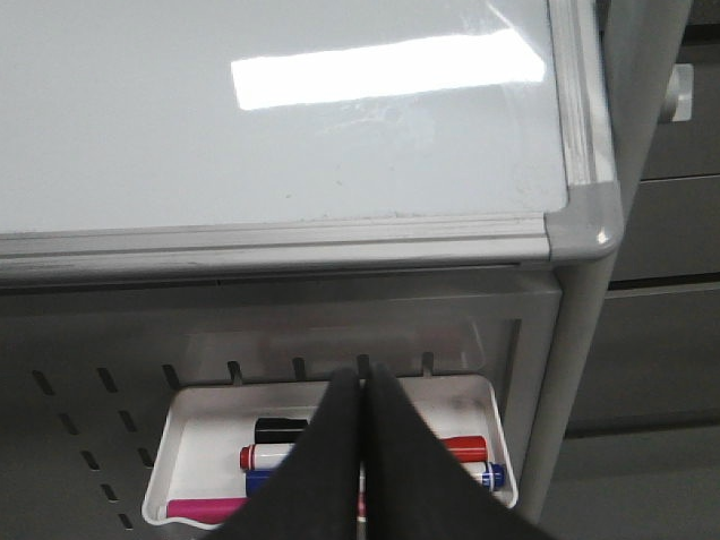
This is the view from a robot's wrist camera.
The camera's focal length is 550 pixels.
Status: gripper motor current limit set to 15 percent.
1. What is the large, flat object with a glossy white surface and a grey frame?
It appears to be a whiteboard.
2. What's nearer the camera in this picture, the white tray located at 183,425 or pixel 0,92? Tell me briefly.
Pixel 0,92 sits closer.
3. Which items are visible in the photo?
A whiteboard, a white tray, several markers and a dark gripper.
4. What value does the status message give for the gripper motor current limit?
15 percent
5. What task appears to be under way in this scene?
Possibly picking up a marker.
